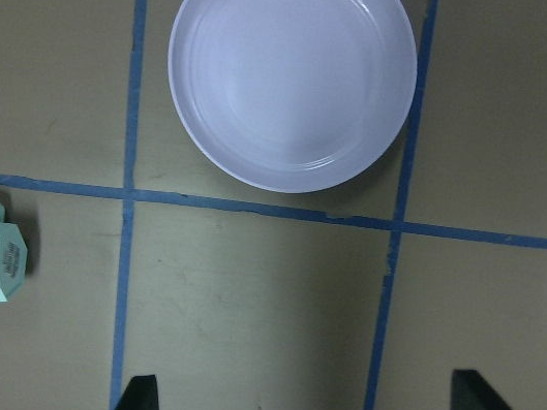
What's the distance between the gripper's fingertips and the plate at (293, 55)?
312 mm
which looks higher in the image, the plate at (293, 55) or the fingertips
the plate at (293, 55)
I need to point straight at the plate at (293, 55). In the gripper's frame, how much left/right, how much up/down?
right 10 mm and up 161 mm
